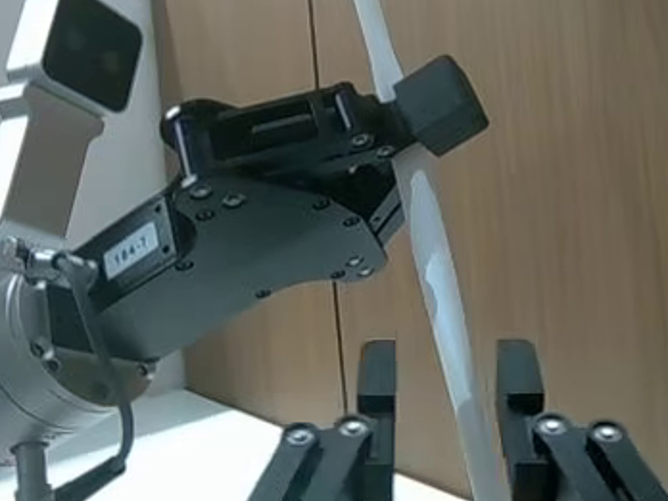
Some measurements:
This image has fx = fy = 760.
Checking: how far is point (x=667, y=394) from my camera right now?

Around 389 millimetres.

Between point (x=636, y=114) and point (x=79, y=294), what's closest to the camera?

Point (x=79, y=294).

Length of the straight line joining point (x=79, y=294) and point (x=667, y=394)?

Around 305 millimetres.

how far between point (x=636, y=114) and point (x=60, y=313)

Around 288 millimetres.

